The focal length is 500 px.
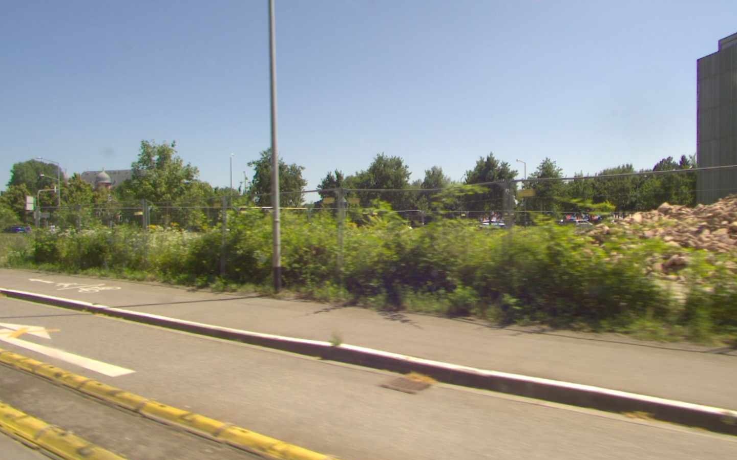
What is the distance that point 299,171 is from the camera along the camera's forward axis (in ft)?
212

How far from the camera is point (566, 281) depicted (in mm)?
6975

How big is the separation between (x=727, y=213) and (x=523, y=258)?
33.5 feet

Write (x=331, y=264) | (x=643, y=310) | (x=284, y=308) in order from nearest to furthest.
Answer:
1. (x=643, y=310)
2. (x=284, y=308)
3. (x=331, y=264)

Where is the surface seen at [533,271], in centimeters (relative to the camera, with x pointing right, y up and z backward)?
(249, -61, -739)

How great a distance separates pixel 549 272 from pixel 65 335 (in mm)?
6958

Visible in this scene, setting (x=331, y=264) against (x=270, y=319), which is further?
(x=331, y=264)

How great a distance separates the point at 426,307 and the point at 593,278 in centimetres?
259

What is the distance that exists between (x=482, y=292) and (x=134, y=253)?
1059 centimetres

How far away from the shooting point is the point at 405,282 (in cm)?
913

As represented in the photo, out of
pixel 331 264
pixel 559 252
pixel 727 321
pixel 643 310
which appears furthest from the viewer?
pixel 331 264

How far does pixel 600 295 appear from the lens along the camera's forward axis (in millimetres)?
6597

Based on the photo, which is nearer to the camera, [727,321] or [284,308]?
[727,321]

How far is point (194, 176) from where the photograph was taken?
87.5ft

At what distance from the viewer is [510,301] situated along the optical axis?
739 cm

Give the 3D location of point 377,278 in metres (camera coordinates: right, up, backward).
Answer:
(0.19, -0.85, -9.23)

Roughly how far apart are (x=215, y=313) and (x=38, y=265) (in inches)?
459

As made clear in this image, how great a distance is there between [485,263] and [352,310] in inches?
91.5

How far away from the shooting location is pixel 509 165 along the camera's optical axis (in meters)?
68.4

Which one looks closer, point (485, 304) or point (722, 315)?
point (722, 315)

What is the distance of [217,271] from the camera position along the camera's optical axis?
474 inches

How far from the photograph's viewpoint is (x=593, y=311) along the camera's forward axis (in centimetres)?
690

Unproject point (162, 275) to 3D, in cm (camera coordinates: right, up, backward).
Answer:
(-501, -106, -1291)
